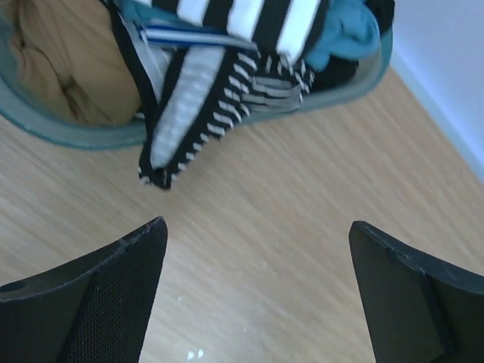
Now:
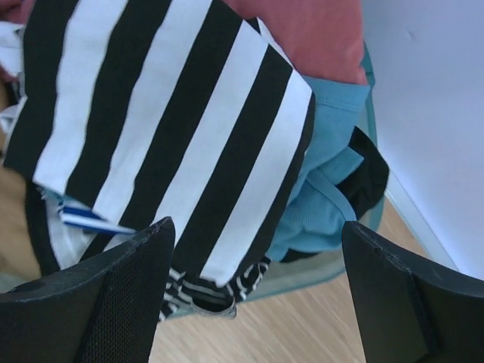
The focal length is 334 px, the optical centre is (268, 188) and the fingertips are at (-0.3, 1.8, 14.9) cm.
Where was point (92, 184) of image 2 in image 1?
out of view
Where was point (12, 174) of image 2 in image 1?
[96, 1]
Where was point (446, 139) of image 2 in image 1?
out of view
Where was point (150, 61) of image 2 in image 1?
out of view
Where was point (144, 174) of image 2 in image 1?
out of view
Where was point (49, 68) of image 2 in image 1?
out of view
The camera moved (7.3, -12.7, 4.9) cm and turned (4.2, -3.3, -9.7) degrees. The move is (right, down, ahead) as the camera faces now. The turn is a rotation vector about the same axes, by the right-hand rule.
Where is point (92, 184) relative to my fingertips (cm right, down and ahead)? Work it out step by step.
Match in image 1: out of view, so can't triangulate
Depth ≈ 19.3 cm
Right of the camera = (x − centre x) × depth / focal length = (92 − 268) × 19.3 / 334 = -10.2 cm
Down from the camera = (y − centre y) × depth / focal length = (184 − 188) × 19.3 / 334 = -0.2 cm
Offset = (right, down, depth) − fingertips = (-10.2, -0.2, 19.3) − (-0.3, 1.8, 14.9) = (-9.9, -2.0, 4.4) cm
Would the fingertips close on that exact spot? no
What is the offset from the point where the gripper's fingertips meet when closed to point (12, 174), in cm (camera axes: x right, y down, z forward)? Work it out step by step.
Match in image 1: (96, 1)
Lens distortion: small
Corrected for the turn = (96, 1) rotated by (-4.2, 3.3, 9.7) degrees = (155, 13)
Parallax in y = 13 − 174 = -161 px
Pixels from centre = 13 − 188 = -175 px
Depth = (focal length × move down − pixels from centre × move ahead) / parallax = (334 × (-12.7) − (-175) × 4.9) / (-161) = (-4241.8 − (-857.5)) / (-161) = -3384.3 / (-161) = 21.0 cm
Right of the camera ≈ -16.4 cm
Down from the camera ≈ -0.9 cm
Offset = (right, down, depth) − fingertips = (-16.4, -0.9, 21.0) − (-0.3, 1.8, 14.9) = (-16.1, -2.7, 6.1) cm
Would the fingertips close on that exact spot? no
